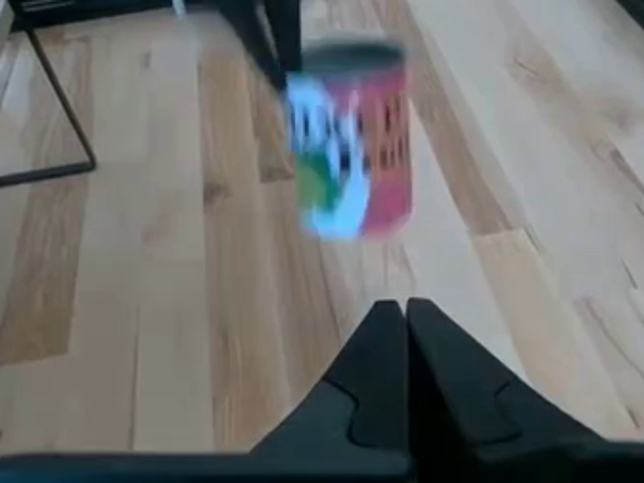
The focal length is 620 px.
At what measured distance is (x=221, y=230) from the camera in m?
0.443

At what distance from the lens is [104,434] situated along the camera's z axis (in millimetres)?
351

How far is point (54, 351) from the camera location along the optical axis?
15.35 inches

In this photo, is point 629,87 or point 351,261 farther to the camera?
point 629,87

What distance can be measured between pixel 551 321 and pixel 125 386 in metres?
0.255

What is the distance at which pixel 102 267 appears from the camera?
0.431 m

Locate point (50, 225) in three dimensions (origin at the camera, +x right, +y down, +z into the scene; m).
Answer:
(-0.201, -0.012, 0.462)

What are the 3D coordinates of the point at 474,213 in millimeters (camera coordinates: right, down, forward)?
(105, -19, 430)

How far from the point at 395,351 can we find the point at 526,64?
51.2 centimetres

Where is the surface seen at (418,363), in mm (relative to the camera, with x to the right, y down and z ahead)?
(13, 16, 83)

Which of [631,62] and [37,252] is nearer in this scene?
[37,252]

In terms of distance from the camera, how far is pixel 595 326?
1.195 feet

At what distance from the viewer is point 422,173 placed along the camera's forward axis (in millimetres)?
462

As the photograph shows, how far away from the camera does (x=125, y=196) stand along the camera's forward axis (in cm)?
47.5

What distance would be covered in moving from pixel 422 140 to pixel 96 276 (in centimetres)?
26.0

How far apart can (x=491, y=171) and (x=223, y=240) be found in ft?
0.658

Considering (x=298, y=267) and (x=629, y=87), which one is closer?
(x=298, y=267)

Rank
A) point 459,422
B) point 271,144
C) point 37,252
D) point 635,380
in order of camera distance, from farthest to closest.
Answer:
point 271,144 > point 37,252 > point 635,380 > point 459,422

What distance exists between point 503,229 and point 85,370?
28.2 centimetres

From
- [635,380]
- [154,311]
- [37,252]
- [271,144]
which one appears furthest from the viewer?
[271,144]

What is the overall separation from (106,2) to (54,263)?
0.344 m

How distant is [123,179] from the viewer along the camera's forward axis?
1.600 ft

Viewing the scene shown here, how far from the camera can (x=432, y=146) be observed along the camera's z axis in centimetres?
47.9
